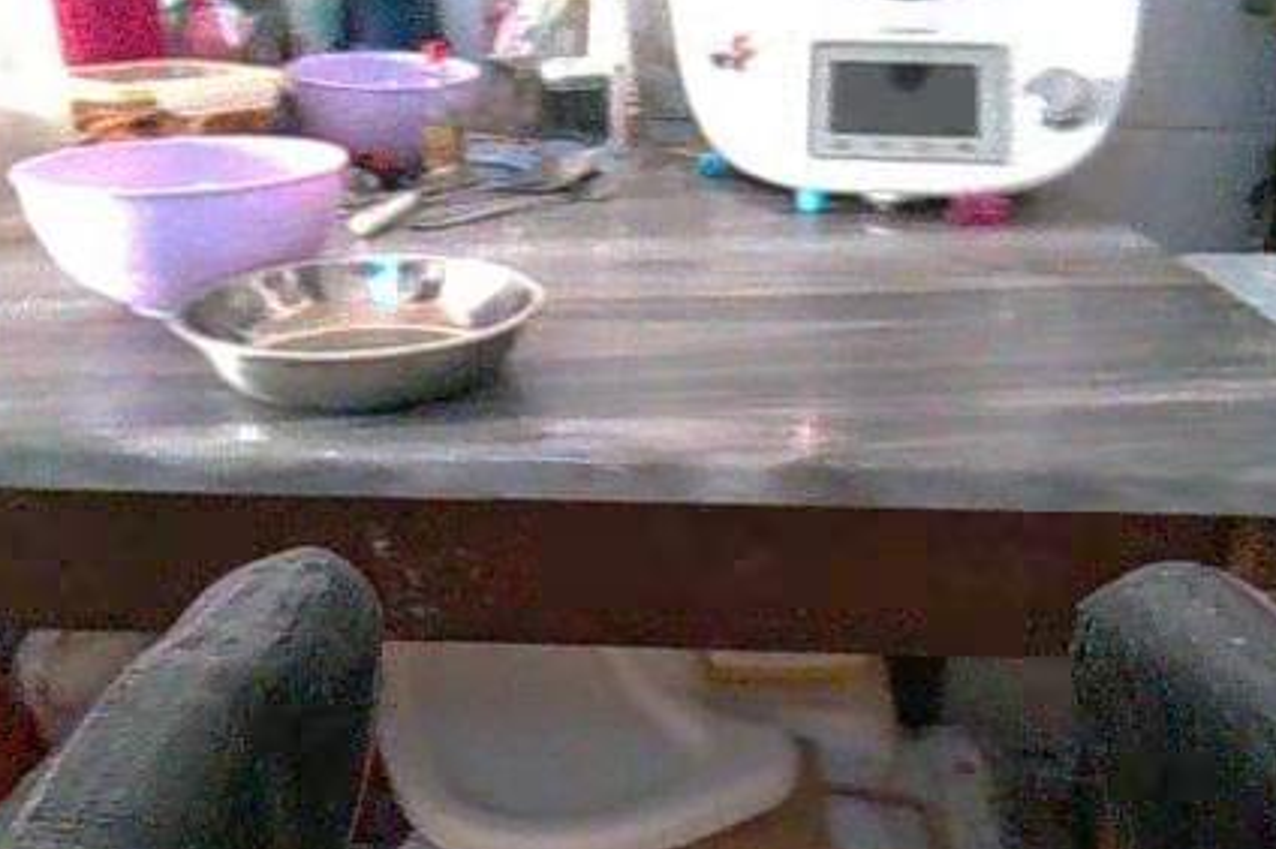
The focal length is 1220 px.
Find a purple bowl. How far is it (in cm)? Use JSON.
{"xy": [145, 221], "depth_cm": 49.6}
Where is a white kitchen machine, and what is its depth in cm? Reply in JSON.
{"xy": [901, 10], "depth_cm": 77.0}
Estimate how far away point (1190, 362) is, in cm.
50.4
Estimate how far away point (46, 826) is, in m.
0.062
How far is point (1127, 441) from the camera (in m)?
0.422
